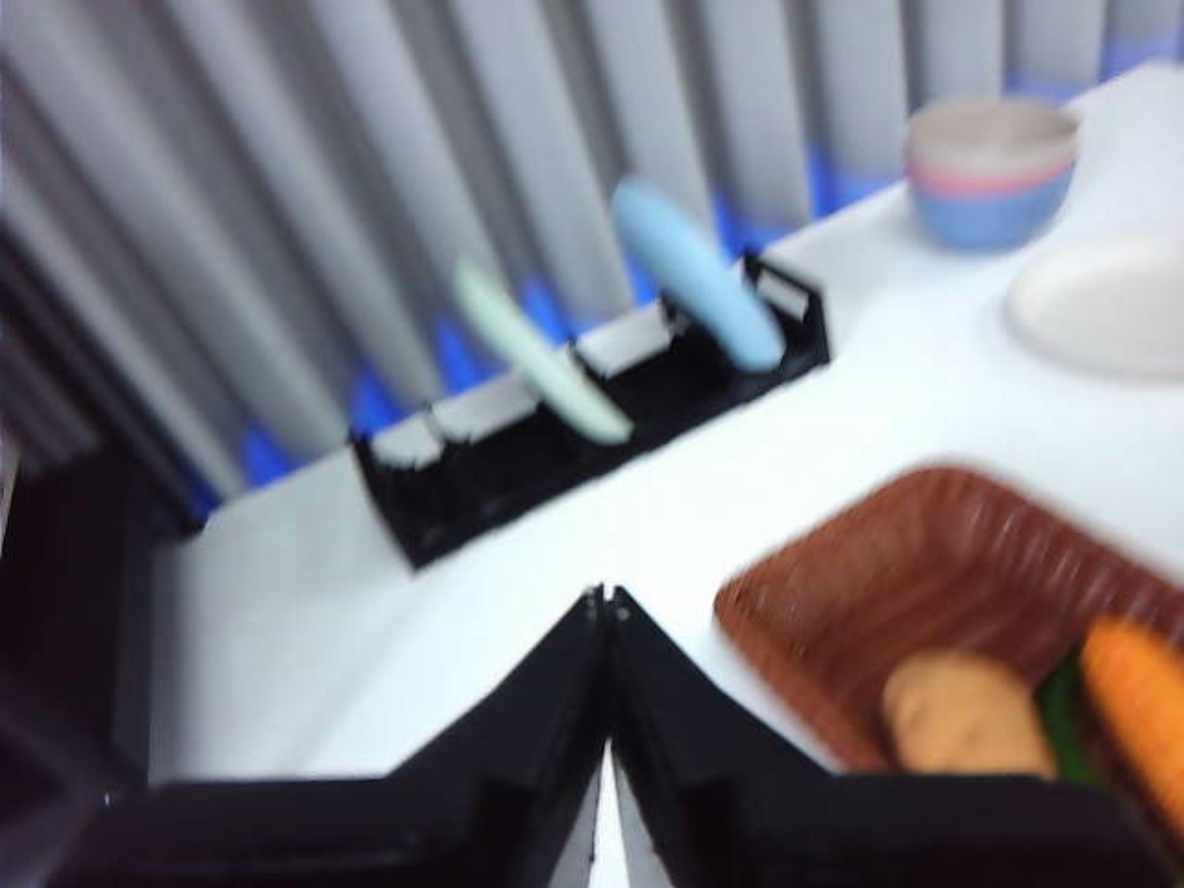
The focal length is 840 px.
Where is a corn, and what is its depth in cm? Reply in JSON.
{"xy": [1146, 703], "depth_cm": 38.6}
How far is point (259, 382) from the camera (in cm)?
78.8
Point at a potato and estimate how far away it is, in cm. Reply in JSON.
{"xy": [962, 715], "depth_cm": 39.0}
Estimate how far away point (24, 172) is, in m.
0.633
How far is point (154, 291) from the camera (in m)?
0.731
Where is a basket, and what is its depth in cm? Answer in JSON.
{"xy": [870, 592], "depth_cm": 52.3}
